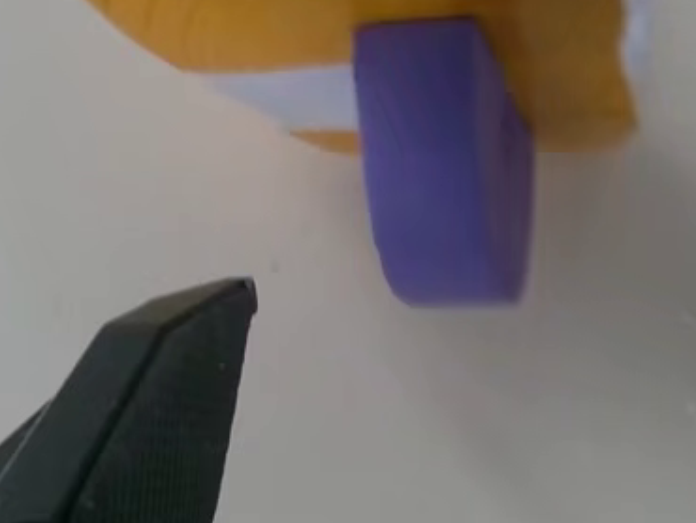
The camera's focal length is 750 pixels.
**Question:** 4 cm: is point column 108, row 514 farther than that from the camera?
**Answer:** yes

**Question:** Depth estimate for point column 454, row 145, please. Tell me briefly.
**Answer:** Around 10.7 cm.

**Question:** Which is further into the scene, point column 266, row 53 or point column 219, row 326? Tell me briefly.
**Answer:** Point column 266, row 53.

**Question:** Depth check: which is nearer the camera, point column 232, row 286 or point column 31, row 431? Tell me briefly.
**Answer:** Point column 31, row 431, I think.

**Question:** Any idea how far point column 108, row 514 is from point column 266, row 53? Tell me briefly.
**Answer:** About 7.3 cm apart.

**Question:** distance camera point column 181, row 362
Answer in a sentence.
**Answer:** I'd estimate 8.0 cm.

**Question:** Estimate the distance that separates point column 454, row 145 and point column 219, row 326. Tell me briefly.
**Answer:** Close to 4.2 cm.

**Question:** Roughly how far is point column 232, row 286 from point column 181, row 362 in the actual scene? Tell me briefly.
**Answer:** Roughly 2.0 cm.

